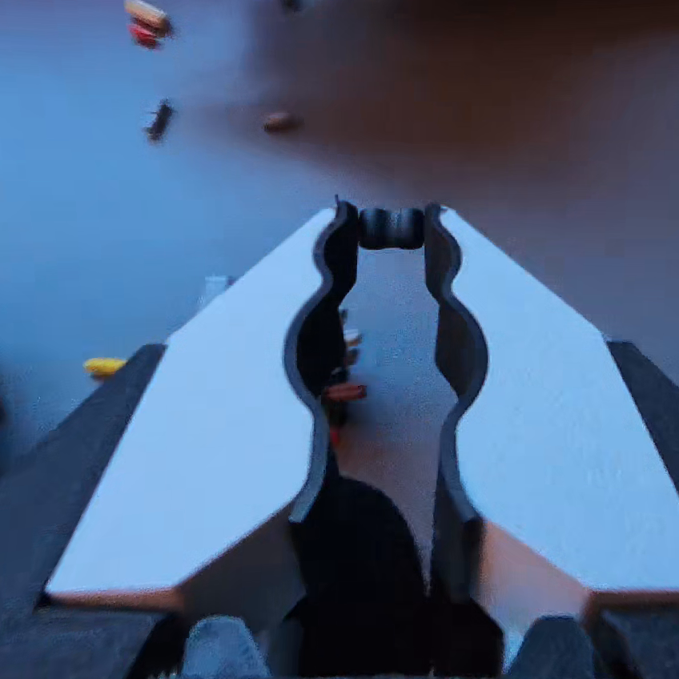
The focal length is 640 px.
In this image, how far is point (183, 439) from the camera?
84 millimetres

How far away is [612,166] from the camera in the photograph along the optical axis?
23.9 cm

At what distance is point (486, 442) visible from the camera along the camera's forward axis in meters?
0.080

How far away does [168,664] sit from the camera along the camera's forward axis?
2.59 inches

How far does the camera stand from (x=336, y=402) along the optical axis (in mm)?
206

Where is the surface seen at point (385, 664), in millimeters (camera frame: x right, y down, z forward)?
(15, 90, 189)

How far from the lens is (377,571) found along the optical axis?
196 mm

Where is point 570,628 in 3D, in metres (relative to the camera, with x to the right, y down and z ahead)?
(0.022, 0.026, 0.061)

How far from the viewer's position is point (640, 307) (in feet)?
0.723

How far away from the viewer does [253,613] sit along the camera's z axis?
0.073 m

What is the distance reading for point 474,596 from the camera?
77 mm
